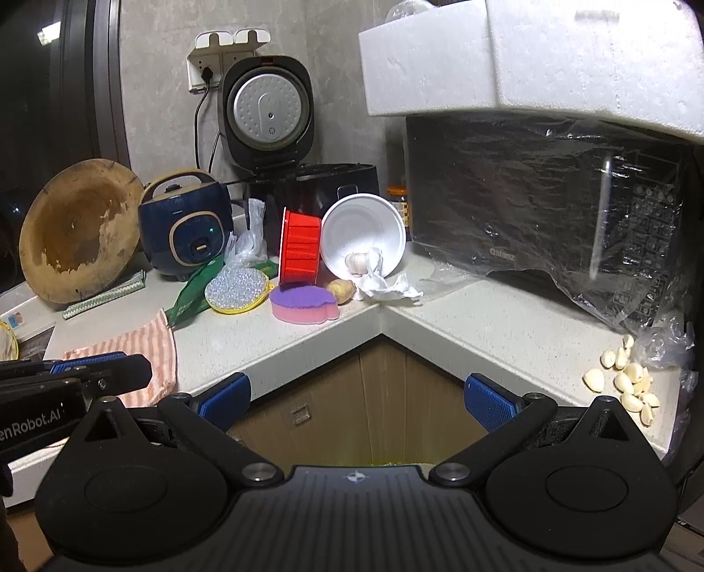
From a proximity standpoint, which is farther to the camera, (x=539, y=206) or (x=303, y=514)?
(x=539, y=206)

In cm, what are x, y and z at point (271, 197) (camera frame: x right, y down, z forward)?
(-16.9, -19.8, 60.6)

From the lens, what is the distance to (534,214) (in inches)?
15.03

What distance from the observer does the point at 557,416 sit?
76mm

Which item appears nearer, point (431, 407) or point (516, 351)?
point (516, 351)

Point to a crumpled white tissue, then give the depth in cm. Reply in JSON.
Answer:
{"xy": [383, 283], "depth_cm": 47.3}

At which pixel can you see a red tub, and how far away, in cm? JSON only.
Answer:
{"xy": [301, 251], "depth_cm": 45.5}

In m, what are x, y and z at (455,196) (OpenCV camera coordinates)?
(0.156, -0.162, 0.487)

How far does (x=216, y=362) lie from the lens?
38.5 cm

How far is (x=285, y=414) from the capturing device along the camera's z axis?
0.452 meters

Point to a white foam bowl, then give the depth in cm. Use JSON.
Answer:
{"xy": [365, 233], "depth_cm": 55.3}

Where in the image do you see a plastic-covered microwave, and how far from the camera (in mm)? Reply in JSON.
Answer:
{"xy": [549, 198], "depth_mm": 350}

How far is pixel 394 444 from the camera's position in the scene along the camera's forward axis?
62.1cm

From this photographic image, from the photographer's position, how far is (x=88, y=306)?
0.562 meters

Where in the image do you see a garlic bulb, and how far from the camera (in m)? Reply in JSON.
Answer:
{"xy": [356, 260], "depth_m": 0.540}

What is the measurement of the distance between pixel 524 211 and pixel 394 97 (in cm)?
27.6

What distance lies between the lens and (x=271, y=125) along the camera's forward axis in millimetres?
747

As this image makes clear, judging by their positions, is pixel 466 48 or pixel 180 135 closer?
pixel 466 48

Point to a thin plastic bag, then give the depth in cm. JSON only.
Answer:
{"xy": [248, 240], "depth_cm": 62.3}

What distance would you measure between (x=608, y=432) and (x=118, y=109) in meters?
0.999

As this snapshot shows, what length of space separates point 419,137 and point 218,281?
419 millimetres

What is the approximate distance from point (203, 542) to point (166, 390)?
1.181 feet

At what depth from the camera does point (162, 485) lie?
45mm
